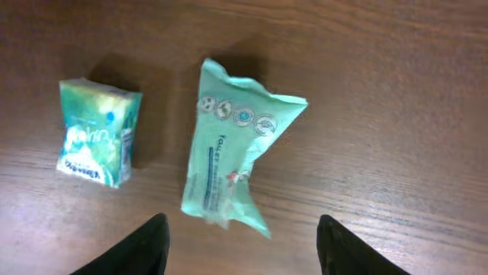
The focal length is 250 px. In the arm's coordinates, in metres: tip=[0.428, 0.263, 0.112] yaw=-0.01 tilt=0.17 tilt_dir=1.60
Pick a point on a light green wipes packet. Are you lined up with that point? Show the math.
Light green wipes packet: pixel (232, 153)
Spot straight below the gripper: (243, 156)
Error right in the picture: about -0.007 m
Error up in the picture: about 0.002 m
Picture right, in the arm's axes = (cos(yaw), sin(yaw)) = (cos(-0.01), sin(-0.01)) = (1.000, -0.010)
Picture up, in the arm's axes = (-sin(yaw), cos(yaw)) = (0.010, 1.000)
Move = error right * picture right + error up * picture up = -0.007 * (1.000, -0.010) + 0.002 * (0.010, 1.000) = (-0.007, 0.002) m
Target = tip + move = (0.428, 0.263) + (-0.007, 0.002) = (0.421, 0.265) m
Length of the move = sqrt((-0.007)^2 + 0.002^2) = 0.007 m
Lined up (within 0.02 m)? 0.007 < 0.02, so yes
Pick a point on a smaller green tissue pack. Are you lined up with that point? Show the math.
Smaller green tissue pack: pixel (97, 132)
Spot straight below the gripper: (243, 156)
Error right in the picture: about -0.105 m
Error up in the picture: about 0.014 m
Picture right, in the arm's axes = (cos(yaw), sin(yaw)) = (cos(-0.01), sin(-0.01)) = (1.000, -0.010)
Picture up, in the arm's axes = (-sin(yaw), cos(yaw)) = (0.010, 1.000)
Move = error right * picture right + error up * picture up = -0.105 * (1.000, -0.010) + 0.014 * (0.010, 1.000) = (-0.105, 0.015) m
Target = tip + move = (0.428, 0.263) + (-0.105, 0.015) = (0.323, 0.278) m
Length of the move = sqrt((-0.105)^2 + 0.015^2) = 0.106 m
Lined up (within 0.02 m)? 0.106 >= 0.02, so no
